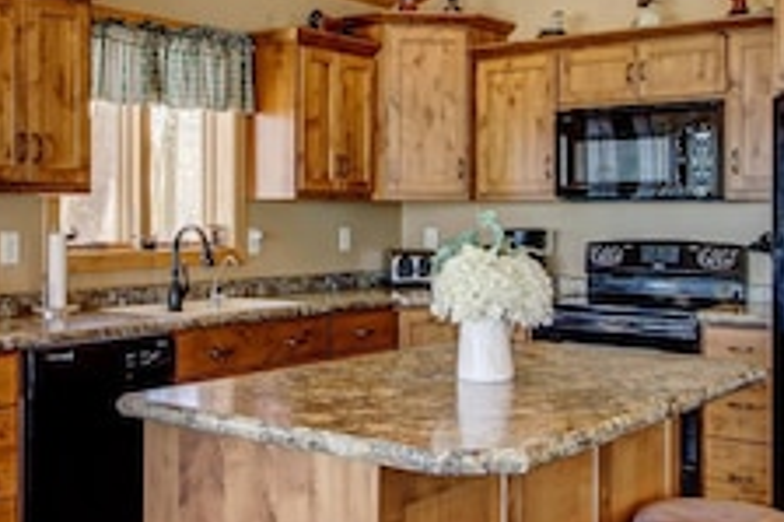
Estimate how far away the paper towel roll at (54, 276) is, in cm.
411.7
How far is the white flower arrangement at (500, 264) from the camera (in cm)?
234.6
